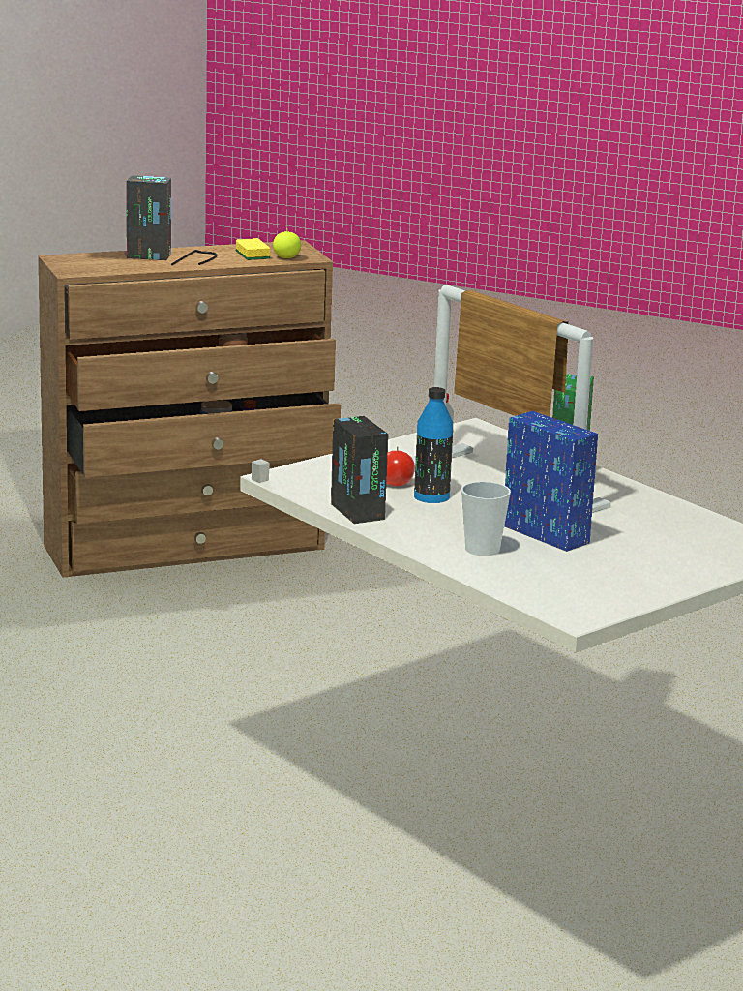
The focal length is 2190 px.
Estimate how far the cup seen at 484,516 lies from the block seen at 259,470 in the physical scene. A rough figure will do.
0.5 m
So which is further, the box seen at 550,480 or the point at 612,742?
The point at 612,742
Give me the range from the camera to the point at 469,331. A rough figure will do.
4.0 m
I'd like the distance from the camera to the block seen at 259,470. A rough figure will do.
4.0 m
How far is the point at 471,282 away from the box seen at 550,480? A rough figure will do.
4.0 m
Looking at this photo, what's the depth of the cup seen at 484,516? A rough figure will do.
3.7 m
